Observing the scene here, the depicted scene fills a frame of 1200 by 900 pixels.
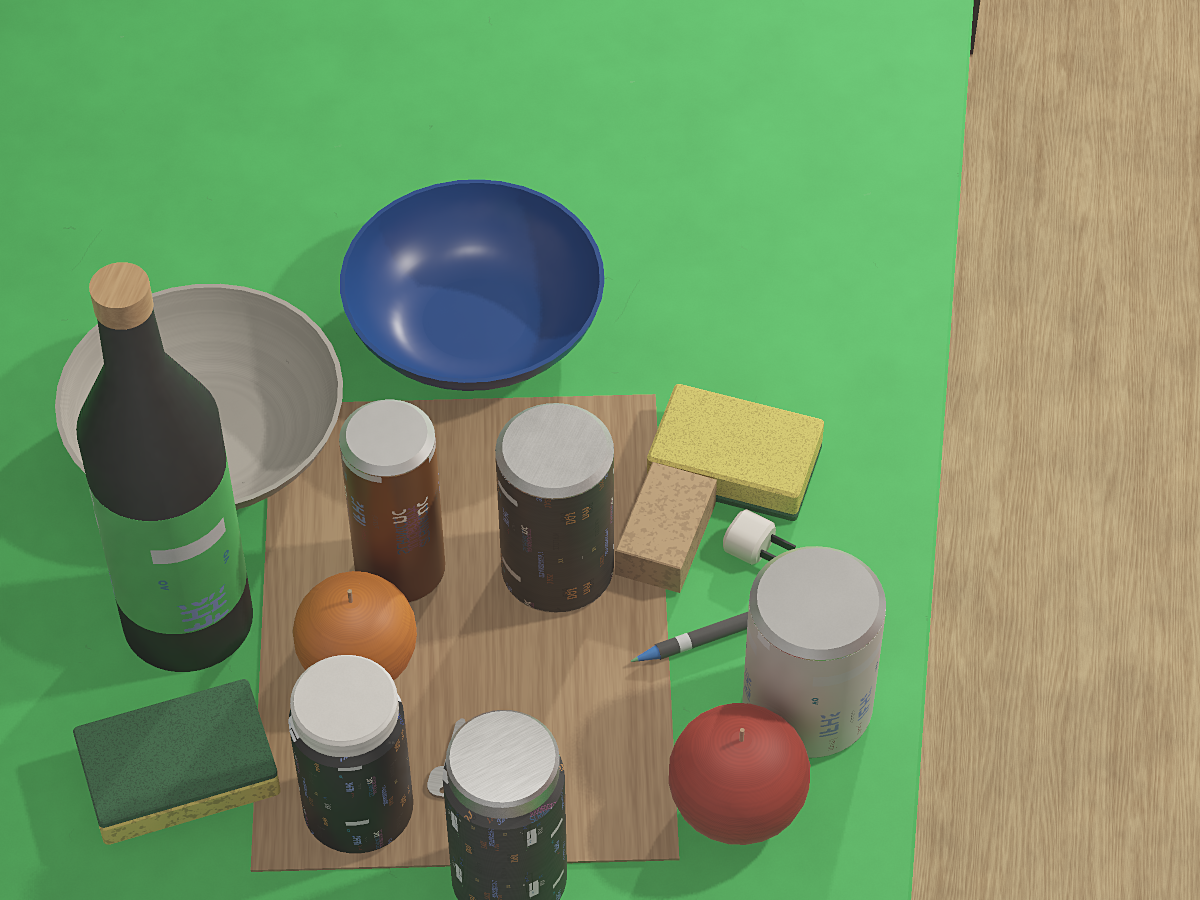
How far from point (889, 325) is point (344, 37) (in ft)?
1.424

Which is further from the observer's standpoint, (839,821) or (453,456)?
(453,456)

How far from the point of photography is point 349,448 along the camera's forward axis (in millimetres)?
1636

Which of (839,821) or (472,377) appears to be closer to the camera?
(839,821)

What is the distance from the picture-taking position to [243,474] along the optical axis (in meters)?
1.787

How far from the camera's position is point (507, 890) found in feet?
5.153

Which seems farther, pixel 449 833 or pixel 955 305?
pixel 955 305

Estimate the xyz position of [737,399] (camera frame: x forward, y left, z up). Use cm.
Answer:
(179.1, -8.3, 3.0)

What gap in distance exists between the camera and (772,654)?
160.2 cm

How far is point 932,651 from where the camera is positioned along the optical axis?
271.9 centimetres

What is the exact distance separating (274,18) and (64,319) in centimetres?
28.7

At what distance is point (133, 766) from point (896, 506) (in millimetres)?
477

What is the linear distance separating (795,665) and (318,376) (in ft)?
1.245

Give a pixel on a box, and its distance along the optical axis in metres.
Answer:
(665,527), 1.736 metres

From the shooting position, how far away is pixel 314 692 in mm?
1562

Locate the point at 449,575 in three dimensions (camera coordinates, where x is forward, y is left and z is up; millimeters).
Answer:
(1748, 88, -74)

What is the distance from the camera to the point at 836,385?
1.834 meters

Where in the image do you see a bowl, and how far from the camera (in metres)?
[472, 284], 1.875 metres

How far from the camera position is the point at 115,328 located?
1.496 m
